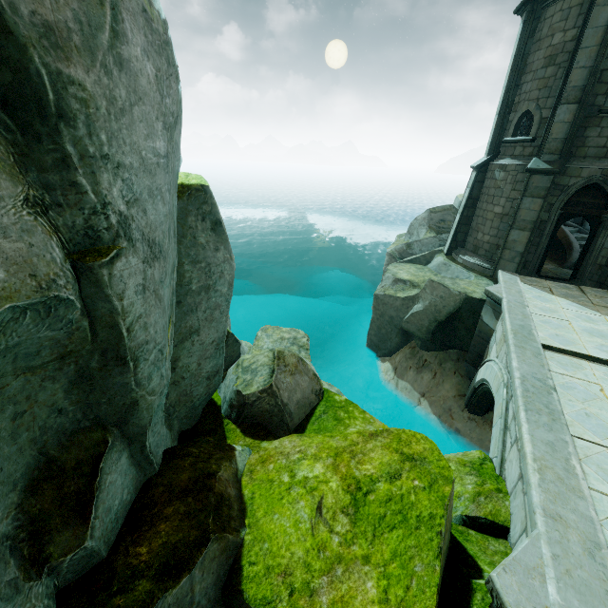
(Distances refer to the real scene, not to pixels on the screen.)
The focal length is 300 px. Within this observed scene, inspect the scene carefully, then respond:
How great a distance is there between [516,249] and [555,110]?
15.8 ft

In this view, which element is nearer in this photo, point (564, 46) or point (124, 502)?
point (124, 502)

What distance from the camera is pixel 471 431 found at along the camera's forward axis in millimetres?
11008

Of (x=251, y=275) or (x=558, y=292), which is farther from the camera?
(x=251, y=275)

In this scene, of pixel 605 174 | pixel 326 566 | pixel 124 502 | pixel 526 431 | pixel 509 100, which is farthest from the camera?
pixel 509 100

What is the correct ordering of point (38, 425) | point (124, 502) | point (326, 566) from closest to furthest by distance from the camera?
point (38, 425) < point (124, 502) < point (326, 566)

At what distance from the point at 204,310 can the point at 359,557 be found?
3967mm

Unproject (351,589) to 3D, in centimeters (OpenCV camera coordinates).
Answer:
(53, 319, 339)

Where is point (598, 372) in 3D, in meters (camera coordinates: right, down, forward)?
(6.48, 1.51, 6.68)

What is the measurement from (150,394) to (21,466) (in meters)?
1.07

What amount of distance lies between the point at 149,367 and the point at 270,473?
2.45 metres

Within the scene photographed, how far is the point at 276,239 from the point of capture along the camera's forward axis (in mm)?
70312

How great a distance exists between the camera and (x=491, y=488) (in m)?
5.09

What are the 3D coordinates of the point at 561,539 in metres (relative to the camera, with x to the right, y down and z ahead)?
(2.89, 2.64, 3.41)

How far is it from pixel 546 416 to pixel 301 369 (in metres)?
4.35

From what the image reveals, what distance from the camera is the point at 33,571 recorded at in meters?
2.41

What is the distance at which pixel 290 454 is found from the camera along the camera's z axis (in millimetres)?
4641

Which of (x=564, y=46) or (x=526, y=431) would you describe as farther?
(x=564, y=46)

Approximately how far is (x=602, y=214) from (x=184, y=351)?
14481 millimetres

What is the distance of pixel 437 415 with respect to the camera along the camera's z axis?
11797mm

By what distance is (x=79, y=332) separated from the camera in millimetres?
2436

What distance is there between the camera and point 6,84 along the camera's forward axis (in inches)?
70.4

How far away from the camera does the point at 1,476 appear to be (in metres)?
2.30
